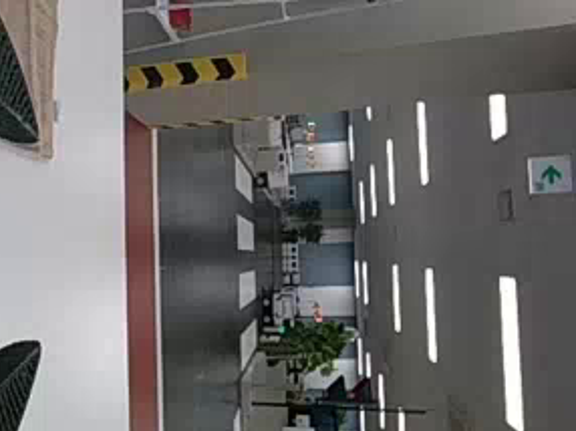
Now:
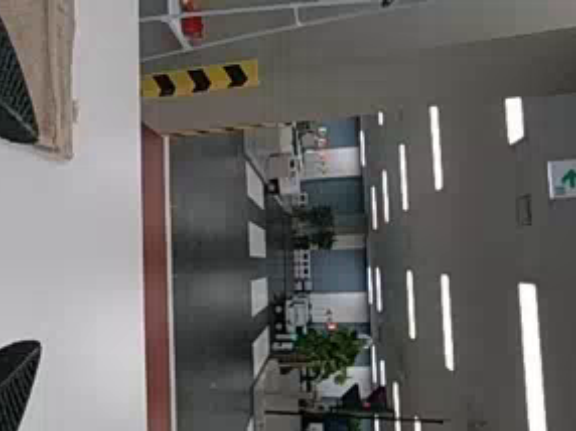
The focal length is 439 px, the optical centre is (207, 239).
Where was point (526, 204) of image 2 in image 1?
[507, 200]
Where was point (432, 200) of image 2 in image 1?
[417, 194]
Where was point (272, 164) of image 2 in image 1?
[261, 157]
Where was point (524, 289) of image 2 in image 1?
[504, 283]
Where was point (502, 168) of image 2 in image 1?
[486, 164]
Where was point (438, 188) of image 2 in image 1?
[424, 182]
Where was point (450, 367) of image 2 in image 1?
[433, 359]
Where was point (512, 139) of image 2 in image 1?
[495, 136]
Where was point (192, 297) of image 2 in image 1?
[179, 289]
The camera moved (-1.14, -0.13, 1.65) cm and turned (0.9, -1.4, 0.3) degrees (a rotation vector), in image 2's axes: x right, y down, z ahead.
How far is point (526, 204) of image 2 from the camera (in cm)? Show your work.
Match in image 1: (507, 200)
Lens distortion: small
With the camera's turn undone = (507, 200) rotated by (-0.9, 1.4, -0.3) degrees = (522, 205)
Parallax in x = 522 − 526 = -4 px, too small to triangulate
Depth by eye ≈ 349.1 cm
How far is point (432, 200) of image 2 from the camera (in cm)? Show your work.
Match in image 1: (417, 194)
Lens distortion: small
With the camera's turn undone = (417, 194) rotated by (-0.9, 1.4, -0.3) degrees = (430, 199)
Parallax in x = 430 − 432 = -2 px, too small to triangulate
Depth by eye ≈ 652.1 cm
